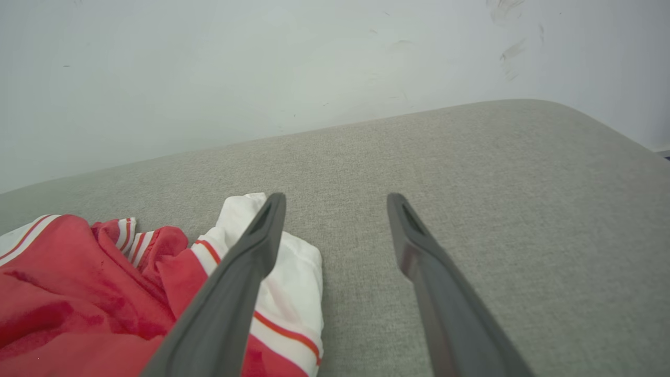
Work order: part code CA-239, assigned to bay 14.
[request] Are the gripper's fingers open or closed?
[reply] The gripper is open, with a gap between its two fingers.
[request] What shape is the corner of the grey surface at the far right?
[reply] Rounded
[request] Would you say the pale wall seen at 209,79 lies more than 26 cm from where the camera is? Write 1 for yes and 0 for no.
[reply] 1
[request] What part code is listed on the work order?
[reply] CA-239
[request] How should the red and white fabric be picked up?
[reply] Pinch a fold and lift gently
